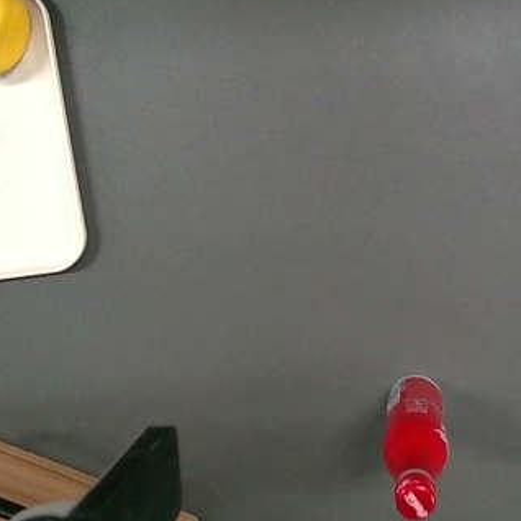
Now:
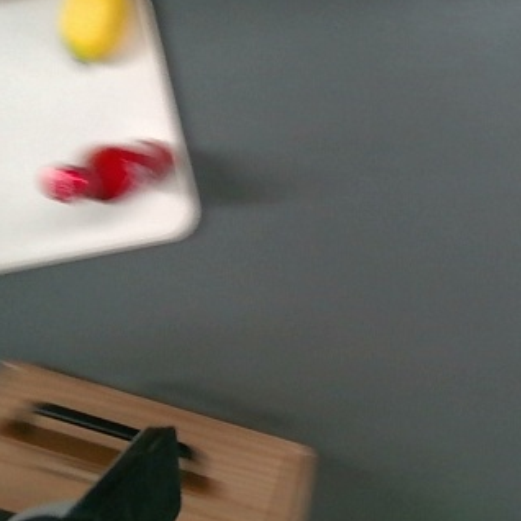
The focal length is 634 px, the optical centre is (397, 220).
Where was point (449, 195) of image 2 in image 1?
[366, 236]
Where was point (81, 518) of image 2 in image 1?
on the gripper
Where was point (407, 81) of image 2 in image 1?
[322, 108]
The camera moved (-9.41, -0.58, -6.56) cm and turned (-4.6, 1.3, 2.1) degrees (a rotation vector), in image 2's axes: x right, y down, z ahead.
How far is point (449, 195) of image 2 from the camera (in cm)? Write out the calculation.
Match in image 1: (366, 236)
Lens distortion: small
With the camera's turn undone = (366, 236) rotated by (4.6, -1.3, -2.1) degrees = (351, 186)
Disparity in x = 351 - 449 = -98 px
Pixels from centre = 351 - 397 = -46 px
Depth = (focal length * move right - pixels from centre * move ahead) / disparity = (634 * (-9.41) - (-46) * (-6.56)) / (-98) = (-5965.94 - 301.76) / (-98) = -6267.7 / (-98) = 64.0 cm
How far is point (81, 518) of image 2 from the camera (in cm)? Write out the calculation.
Match in image 1: it moves with the camera, so can't triangulate
Depth by eye ~ 10.7 cm
